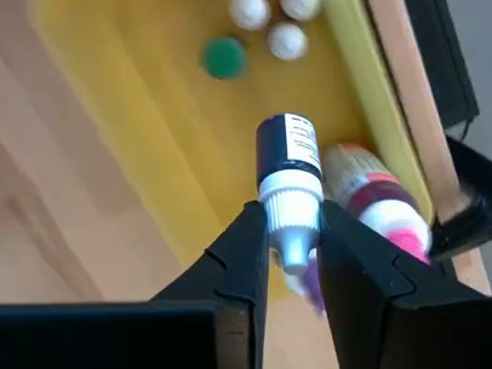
- Give me the width of the green cap, please. Reply in plain English.
- Side to side, the width of the green cap is about 1.8 cm.
- From where the camera stands, is the yellow tray at (127, 23) or the green cap closer? Reply in plain English.
- For the yellow tray at (127, 23) versus the green cap, closer to the camera is the green cap.
- What distance is there between the green cap at (224, 51) and the yellow tray at (127, 23)? Reply in plain English.
- The Euclidean distance from the green cap at (224, 51) to the yellow tray at (127, 23) measures 8.8 cm.
